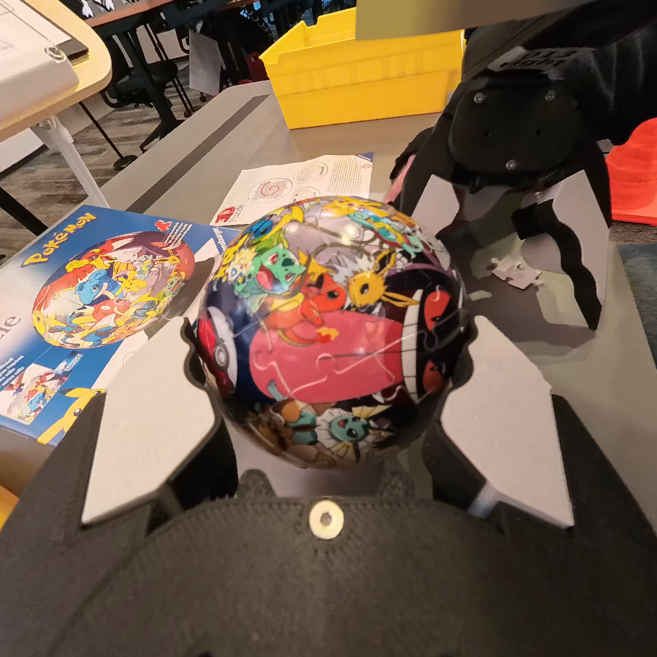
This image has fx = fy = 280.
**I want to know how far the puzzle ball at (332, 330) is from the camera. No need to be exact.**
0.08 m

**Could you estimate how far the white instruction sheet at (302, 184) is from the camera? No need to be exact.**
0.38 m

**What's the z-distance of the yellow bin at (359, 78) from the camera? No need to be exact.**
0.41 m

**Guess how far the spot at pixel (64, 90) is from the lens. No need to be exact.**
0.24 m

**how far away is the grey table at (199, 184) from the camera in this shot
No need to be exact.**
0.45 m

